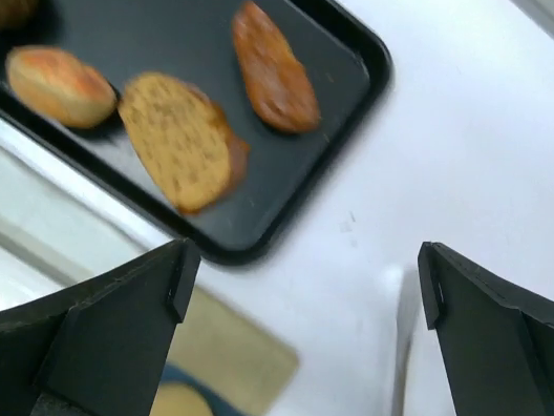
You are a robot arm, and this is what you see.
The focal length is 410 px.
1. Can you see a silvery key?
nope
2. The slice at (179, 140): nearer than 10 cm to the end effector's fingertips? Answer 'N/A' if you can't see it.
nope
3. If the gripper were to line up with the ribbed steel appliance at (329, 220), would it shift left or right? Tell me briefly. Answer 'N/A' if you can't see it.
N/A
